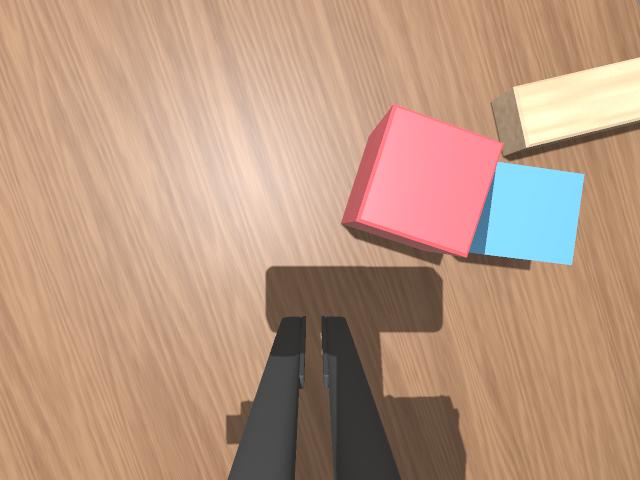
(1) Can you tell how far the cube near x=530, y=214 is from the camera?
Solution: 4.8 in
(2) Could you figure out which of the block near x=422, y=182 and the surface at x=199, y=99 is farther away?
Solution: the surface at x=199, y=99
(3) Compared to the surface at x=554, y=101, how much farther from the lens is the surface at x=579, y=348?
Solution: 0.9 in
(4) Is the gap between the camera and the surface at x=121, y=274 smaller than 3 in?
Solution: no
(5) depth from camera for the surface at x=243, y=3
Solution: 5.7 in
